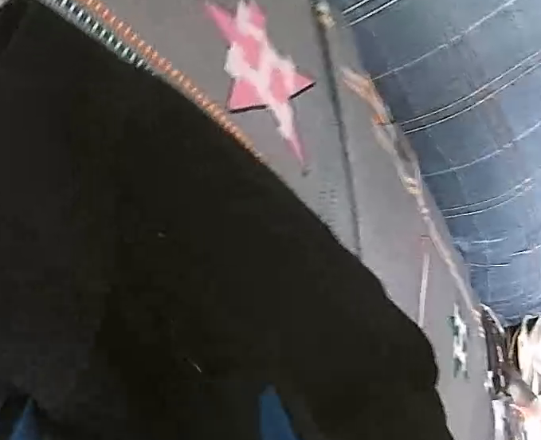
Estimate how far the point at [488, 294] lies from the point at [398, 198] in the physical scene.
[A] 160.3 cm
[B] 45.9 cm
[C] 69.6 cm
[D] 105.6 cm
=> B
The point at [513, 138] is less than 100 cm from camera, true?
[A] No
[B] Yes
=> B
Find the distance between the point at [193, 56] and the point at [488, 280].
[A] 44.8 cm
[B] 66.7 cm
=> B
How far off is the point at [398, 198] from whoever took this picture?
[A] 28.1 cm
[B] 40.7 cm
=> B
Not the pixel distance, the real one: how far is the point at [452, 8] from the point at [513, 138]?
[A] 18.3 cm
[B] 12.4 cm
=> A
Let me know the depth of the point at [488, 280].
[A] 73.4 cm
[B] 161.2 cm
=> A
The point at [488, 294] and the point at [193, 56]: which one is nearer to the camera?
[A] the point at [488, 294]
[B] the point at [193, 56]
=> B
